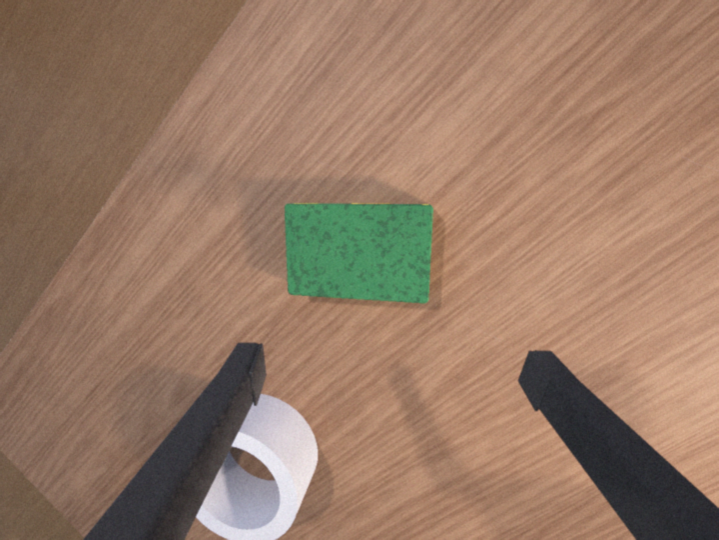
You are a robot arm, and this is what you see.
how much do we translate the arm in the plane perpendicular to the gripper's axis to target the sponge near column 359, row 250
Answer: left by 1.2 cm, up by 0.2 cm
Homework: in the wrist camera image, how far above or below the gripper axis is the roll of tape near column 252, row 496?
Answer: down by 21.9 cm
Is the roll of tape near column 252, row 496 to the gripper's left or to its right?
Answer: left
Does the TCP fall short of point column 54, row 347 after 30 cm along its heading?
Answer: no
If we only count the gripper's forward direction, how far is the sponge near column 359, row 250 from the fingertips?
Answer: approximately 10.3 cm
Need to align with point column 434, row 219: what's my horizontal and vertical correction?
Answer: right by 4.1 cm, up by 1.7 cm
